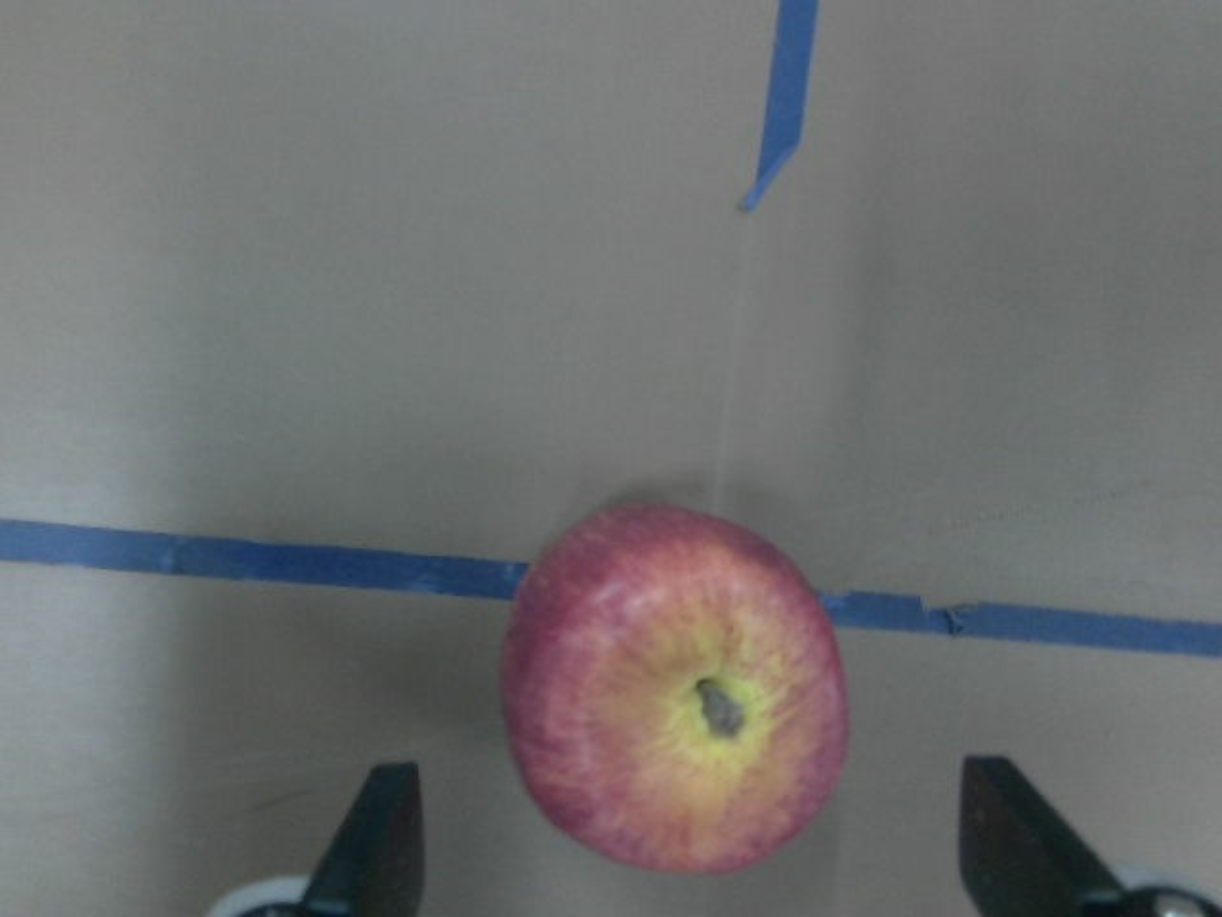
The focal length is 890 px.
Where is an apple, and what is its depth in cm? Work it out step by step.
Position in the image: (676, 707)
Edge pixels: (674, 507), (674, 870)
Size in the image = 870 − 507 = 363 px
Real size ≈ 7.0 cm
Distance = focal length × real size / size in the image = 890 × 7.0 / 363 = 17.2 cm
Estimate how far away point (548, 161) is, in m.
0.214
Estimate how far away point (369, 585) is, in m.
0.219
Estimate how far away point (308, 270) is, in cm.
21.1
